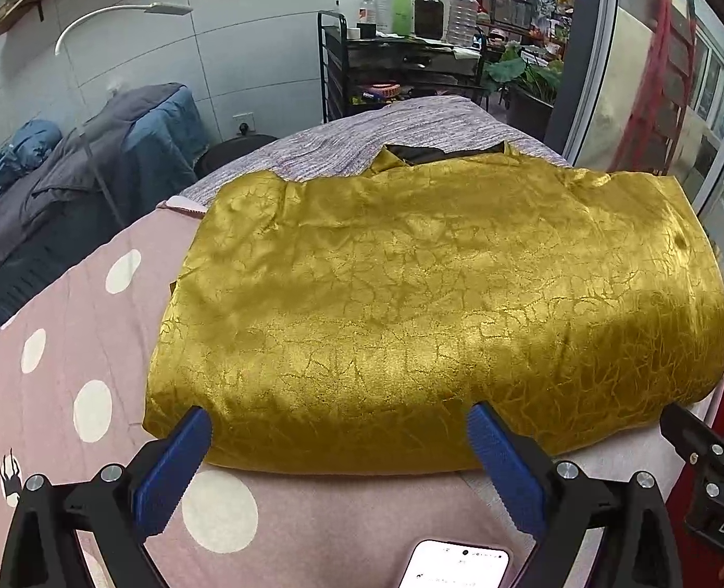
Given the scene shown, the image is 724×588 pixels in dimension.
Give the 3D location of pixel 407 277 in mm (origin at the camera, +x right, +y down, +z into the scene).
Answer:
(24, -9, 169)

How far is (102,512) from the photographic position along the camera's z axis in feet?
0.127

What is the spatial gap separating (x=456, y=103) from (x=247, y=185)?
1.395 ft

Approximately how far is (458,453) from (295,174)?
1.135ft

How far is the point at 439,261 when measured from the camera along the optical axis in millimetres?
172

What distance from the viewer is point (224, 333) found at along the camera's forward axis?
156 millimetres

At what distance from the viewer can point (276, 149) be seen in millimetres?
413

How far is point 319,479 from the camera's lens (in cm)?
19.8

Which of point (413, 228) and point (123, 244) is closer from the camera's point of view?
point (413, 228)

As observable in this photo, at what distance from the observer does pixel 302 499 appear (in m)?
0.189

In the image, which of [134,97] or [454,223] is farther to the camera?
[134,97]

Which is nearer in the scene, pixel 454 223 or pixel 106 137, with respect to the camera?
pixel 454 223

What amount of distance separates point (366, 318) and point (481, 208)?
10.8 centimetres

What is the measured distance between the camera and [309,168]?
369 millimetres

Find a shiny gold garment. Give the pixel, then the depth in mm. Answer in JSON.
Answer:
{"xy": [440, 307], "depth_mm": 154}

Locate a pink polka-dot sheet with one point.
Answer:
(55, 379)

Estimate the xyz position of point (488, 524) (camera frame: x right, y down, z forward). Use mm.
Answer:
(94, 161, 169)

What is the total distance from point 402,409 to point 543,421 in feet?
0.271

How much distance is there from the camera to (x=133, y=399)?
23.5 cm
